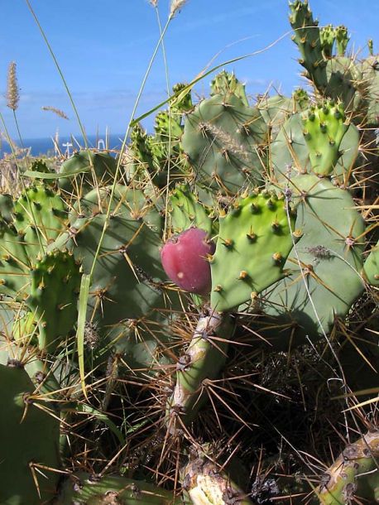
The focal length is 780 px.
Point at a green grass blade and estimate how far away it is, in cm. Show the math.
Location: (81, 327)
Endpoints: (84, 274), (84, 395)
Span in pixels = 395 − 274 = 121 px
Actual span ≈ 11.6 cm
Distance from the camera = focal length × actual span / span in pixels = 780 × 11.6 / 121 = 74.8 cm
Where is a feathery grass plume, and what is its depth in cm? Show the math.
Location: (12, 88)
Endpoints: (11, 61), (12, 109)
Span in pixels = √((12 − 11)² + (109 − 61)²) = 48 px
Actual span ≈ 5.5 cm
Distance from the camera = focal length × actual span / span in pixels = 780 × 5.5 / 48 = 89.4 cm
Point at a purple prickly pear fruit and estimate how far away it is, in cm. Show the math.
Location: (189, 260)
Endpoints: (184, 231), (196, 294)
Span in pixels = √((196 − 184)² + (294 − 231)²) = 64 px
Actual span ≈ 6.4 cm
Distance from the camera = focal length × actual span / span in pixels = 780 × 6.4 / 64 = 78.0 cm
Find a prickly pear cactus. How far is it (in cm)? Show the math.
Location: (121, 269)
Endpoints: (104, 188), (141, 368)
Span in pixels = √((141 − 104)² + (368 − 188)²) = 184 px
Actual span ≈ 21.3 cm
Distance from the camera = focal length × actual span / span in pixels = 780 × 21.3 / 184 = 90.3 cm
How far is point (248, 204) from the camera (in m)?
0.730
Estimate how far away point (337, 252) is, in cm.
84.9
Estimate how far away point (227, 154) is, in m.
1.169
